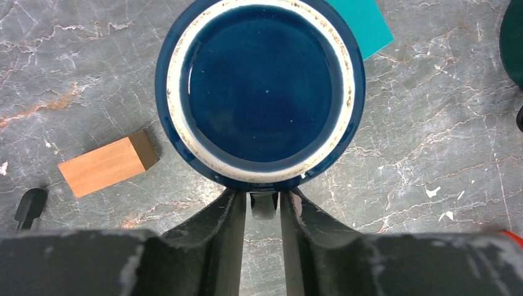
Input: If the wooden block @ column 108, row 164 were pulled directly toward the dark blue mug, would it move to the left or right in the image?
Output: right
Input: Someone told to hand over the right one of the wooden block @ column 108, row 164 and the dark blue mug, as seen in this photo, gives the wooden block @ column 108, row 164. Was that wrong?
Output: yes
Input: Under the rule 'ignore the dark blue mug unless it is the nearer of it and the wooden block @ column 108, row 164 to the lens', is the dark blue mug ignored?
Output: no
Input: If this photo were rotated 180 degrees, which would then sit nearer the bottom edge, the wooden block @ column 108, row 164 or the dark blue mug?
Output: the dark blue mug
